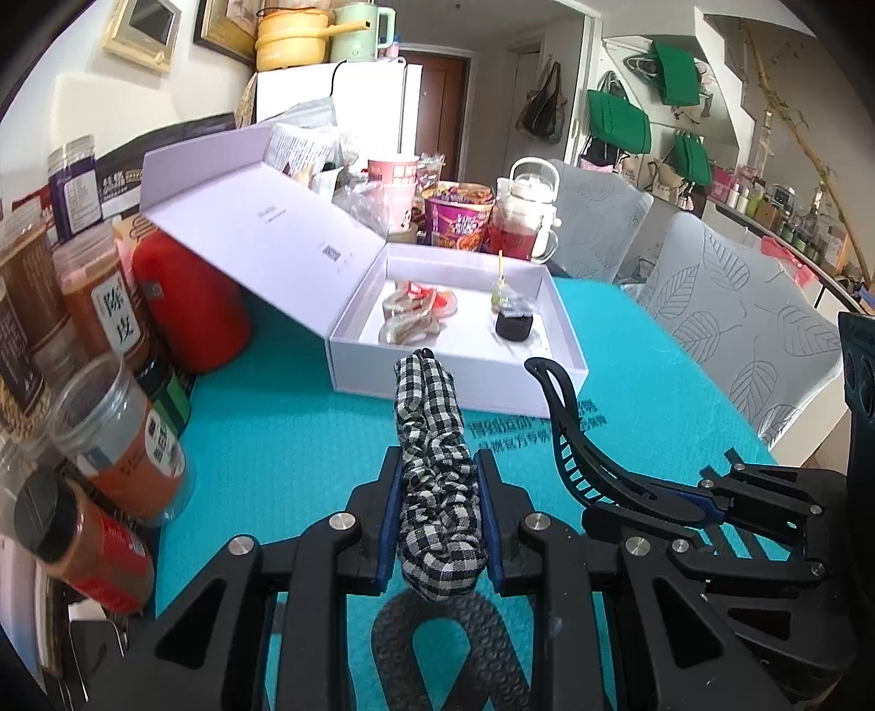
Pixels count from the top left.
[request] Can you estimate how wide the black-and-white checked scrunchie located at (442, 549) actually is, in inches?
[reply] About 0.9 in
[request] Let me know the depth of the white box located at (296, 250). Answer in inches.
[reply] About 11.5 in
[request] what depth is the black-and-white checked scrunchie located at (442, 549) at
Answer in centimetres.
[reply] About 8.2 cm
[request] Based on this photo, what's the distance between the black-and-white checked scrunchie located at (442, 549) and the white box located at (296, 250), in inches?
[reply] About 11.8 in
